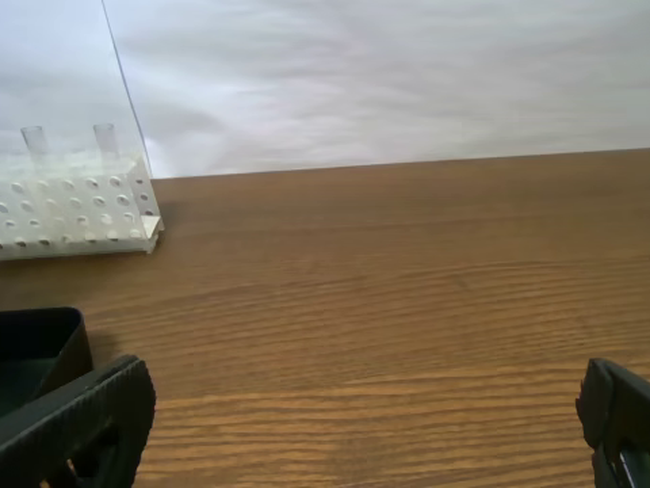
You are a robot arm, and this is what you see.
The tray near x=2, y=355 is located 35.7 centimetres from the end effector's fingertips.
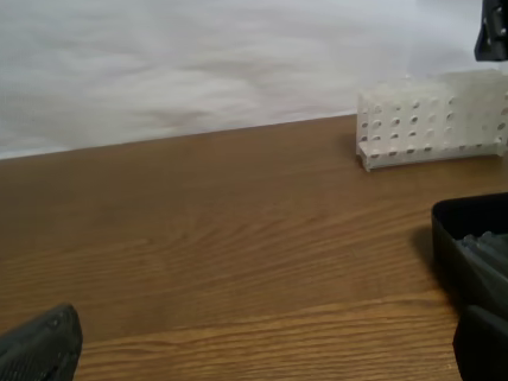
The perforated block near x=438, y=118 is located 42.5 centimetres from the end effector's fingertips.
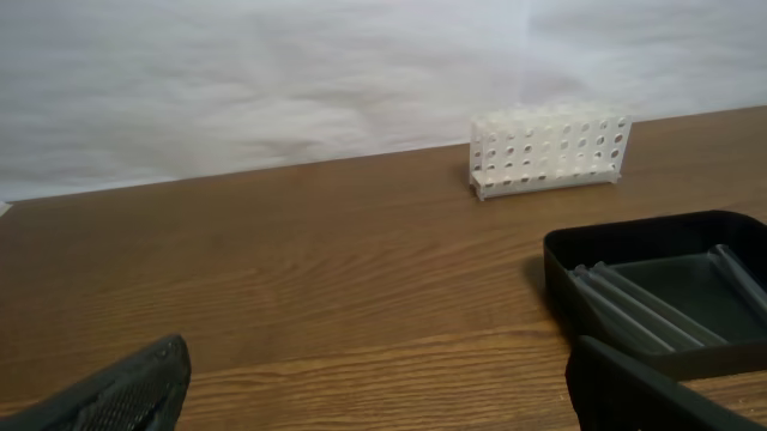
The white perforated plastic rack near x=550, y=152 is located 42.8 centimetres from the end effector's fingertips.
